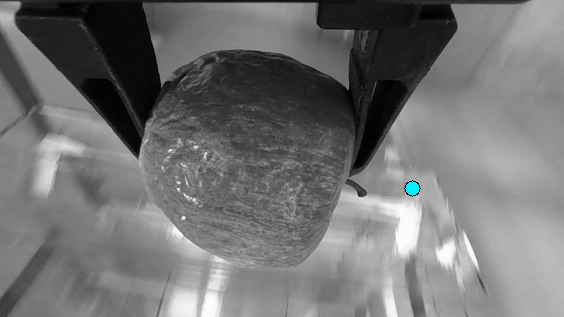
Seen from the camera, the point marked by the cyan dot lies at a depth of 58.9 cm.
